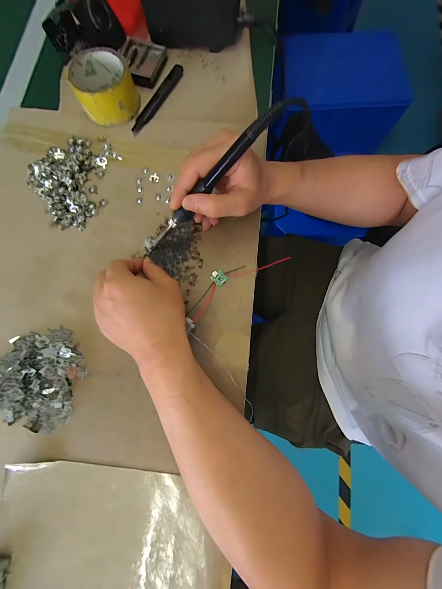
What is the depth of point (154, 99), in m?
0.35
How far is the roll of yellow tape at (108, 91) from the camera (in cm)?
33.4
